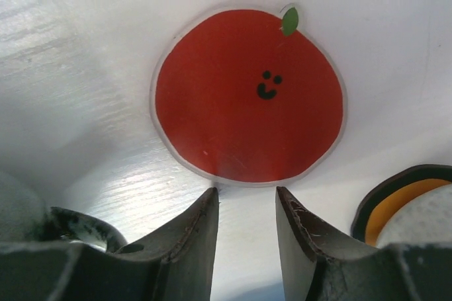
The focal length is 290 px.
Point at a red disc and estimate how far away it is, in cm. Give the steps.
Position in the image: (249, 112)
Opposite edges: (181, 37), (310, 166)
Size in pixels = √((310 − 181)² + (166 − 37)²) = 182 px
Actual size ≈ 8.4 cm
Depth = focal length × actual size / size in pixels = 290 × 8.4 / 182 = 13.4 cm
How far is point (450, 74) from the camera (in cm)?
12.6
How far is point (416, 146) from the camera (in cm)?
14.6
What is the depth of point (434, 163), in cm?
15.4
